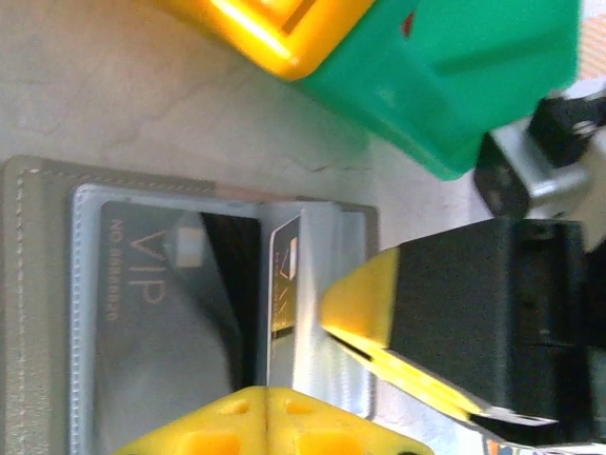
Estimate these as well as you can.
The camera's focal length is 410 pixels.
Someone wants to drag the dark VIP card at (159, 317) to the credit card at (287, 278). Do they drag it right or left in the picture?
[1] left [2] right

[2]

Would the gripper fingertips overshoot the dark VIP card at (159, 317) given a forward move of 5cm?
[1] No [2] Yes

[2]

